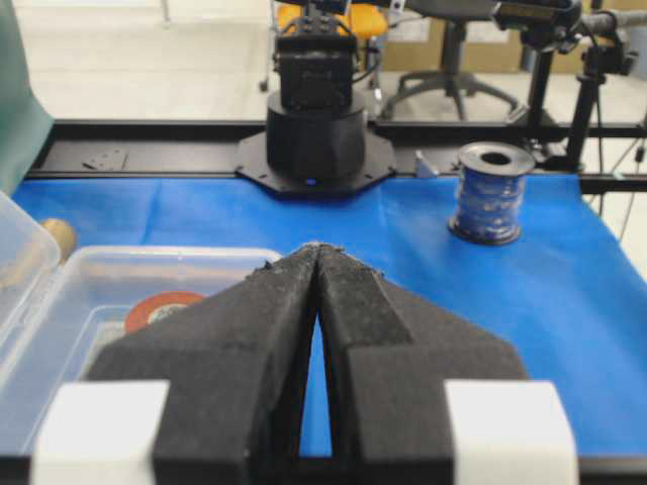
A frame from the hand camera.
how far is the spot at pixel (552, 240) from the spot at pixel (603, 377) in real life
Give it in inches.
9 inches.
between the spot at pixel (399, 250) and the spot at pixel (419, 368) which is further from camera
The spot at pixel (399, 250).
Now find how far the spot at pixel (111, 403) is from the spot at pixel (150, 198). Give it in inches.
29 inches.
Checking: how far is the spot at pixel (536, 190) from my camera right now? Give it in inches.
33 inches.
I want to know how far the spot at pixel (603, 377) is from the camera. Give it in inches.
21 inches.
